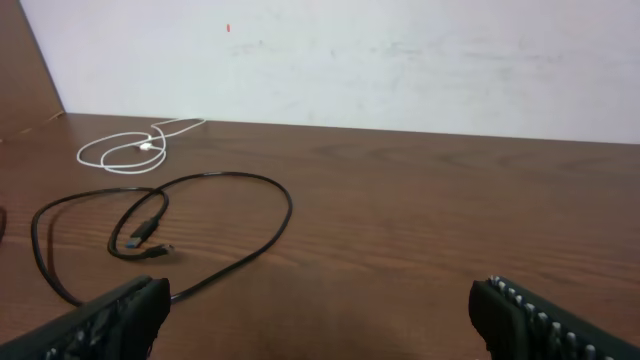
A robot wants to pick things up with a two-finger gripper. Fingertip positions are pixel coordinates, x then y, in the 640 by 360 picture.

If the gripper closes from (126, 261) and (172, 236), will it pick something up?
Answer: No

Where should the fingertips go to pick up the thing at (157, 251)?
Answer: [[147, 273], [177, 243]]

